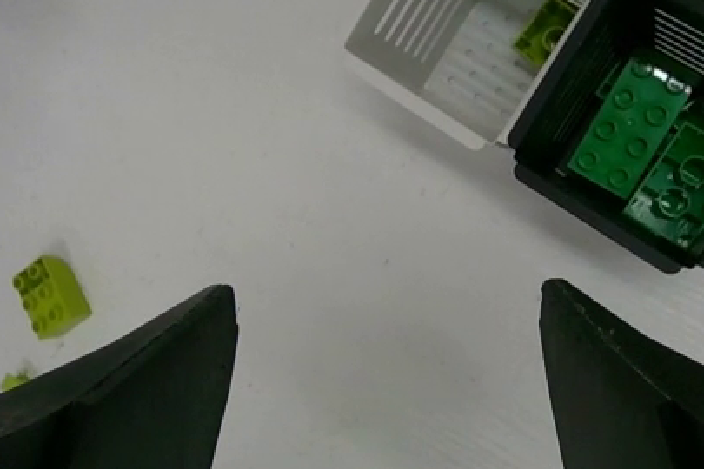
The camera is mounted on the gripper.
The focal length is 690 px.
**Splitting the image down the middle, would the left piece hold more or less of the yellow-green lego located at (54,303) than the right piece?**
more

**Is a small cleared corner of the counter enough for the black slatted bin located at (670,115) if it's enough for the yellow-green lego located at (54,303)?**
no

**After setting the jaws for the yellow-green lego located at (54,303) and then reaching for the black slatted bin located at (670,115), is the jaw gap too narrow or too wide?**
too narrow

